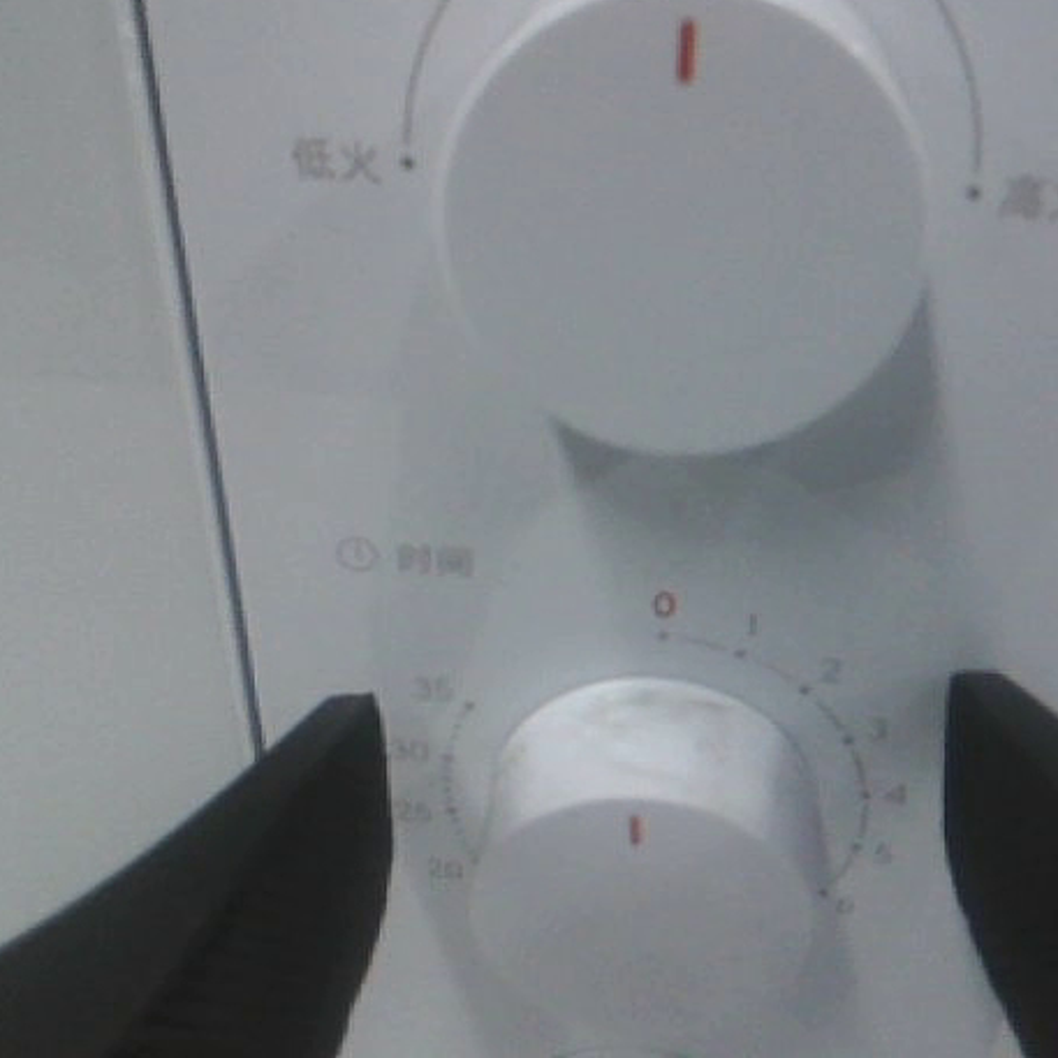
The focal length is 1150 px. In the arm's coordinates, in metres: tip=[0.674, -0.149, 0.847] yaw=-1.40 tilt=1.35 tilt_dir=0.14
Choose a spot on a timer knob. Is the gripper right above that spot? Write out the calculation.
Timer knob: pixel (640, 836)
Where the gripper would land: (654, 760)
Offset right in the image ≈ -0.002 m
Offset up in the image ≈ -0.009 m
Image right, in the arm's axes = (cos(yaw), sin(yaw)) = (cos(-1.40), sin(-1.40)) = (0.170, -0.985)
Image up, in the arm's axes = (-sin(yaw), cos(yaw)) = (0.985, 0.170)
Move = offset right * image right + offset up * image up = -0.002 * (0.170, -0.985) + (-0.009) * (0.985, 0.170) = (-0.009, 0.000) m
Goal = tip + move = (0.674, -0.149) + (-0.009, 0.000) = (0.665, -0.149) m
Length of the move = sqrt((-0.009)^2 + 0.000^2) = 0.009 m
Lined up (within 0.02 m)? 0.009 < 0.02, so yes
